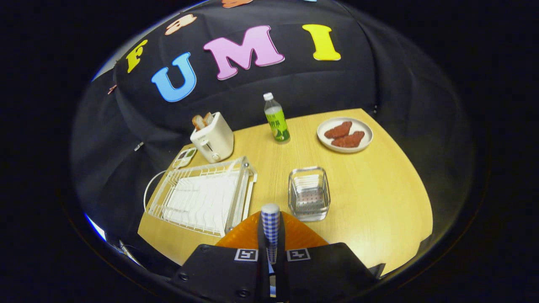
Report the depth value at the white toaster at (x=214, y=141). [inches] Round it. around 19 inches
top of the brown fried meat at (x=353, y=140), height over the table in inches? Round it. around 1 inch
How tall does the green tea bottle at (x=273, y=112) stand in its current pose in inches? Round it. around 8 inches
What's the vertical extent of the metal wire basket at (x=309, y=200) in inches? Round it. around 3 inches
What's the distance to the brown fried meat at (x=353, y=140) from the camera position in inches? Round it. around 15 inches
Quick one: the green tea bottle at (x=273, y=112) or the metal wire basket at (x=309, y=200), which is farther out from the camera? the green tea bottle
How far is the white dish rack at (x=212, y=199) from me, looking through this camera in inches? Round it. around 16 inches
